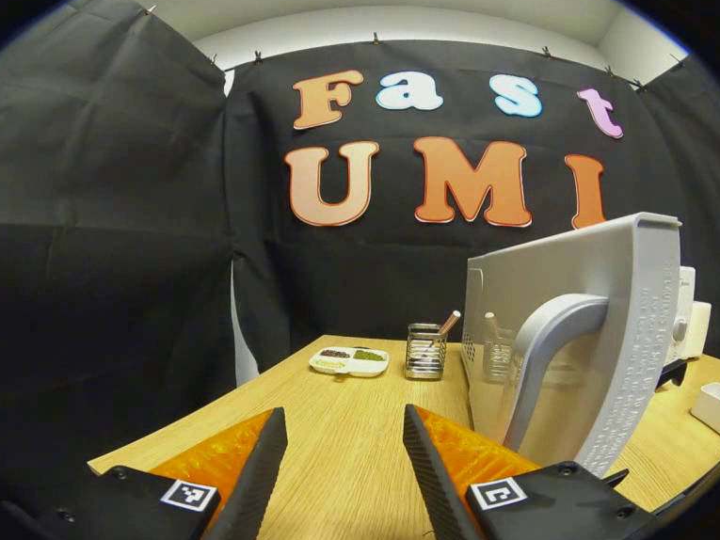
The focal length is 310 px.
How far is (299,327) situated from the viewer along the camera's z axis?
3.515 feet

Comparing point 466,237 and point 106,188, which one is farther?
point 466,237

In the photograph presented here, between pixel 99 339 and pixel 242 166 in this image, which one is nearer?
pixel 99 339

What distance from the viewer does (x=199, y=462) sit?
79 mm

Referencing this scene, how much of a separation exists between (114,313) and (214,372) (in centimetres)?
46.6

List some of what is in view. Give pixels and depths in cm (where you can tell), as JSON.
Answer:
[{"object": "divided plate", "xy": [348, 360], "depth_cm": 62.2}, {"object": "small white dish", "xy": [715, 406]}, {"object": "wire utensil holder", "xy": [425, 353]}]

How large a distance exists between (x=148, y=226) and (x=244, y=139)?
1.906 ft

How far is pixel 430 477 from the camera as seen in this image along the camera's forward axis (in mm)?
84

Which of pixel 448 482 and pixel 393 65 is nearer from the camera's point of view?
pixel 448 482

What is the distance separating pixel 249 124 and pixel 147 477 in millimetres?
1243

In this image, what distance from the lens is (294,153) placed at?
962mm

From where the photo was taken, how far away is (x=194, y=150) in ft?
2.657

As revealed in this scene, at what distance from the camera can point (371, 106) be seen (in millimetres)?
914

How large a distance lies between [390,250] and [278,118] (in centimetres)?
71.1

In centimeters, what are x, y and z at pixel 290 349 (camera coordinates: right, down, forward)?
(-26.5, 34.6, 109.5)

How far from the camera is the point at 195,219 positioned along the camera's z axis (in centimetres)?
80.4

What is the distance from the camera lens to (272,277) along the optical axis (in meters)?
1.052

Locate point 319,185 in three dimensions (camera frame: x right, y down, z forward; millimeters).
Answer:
(-130, -318, 954)
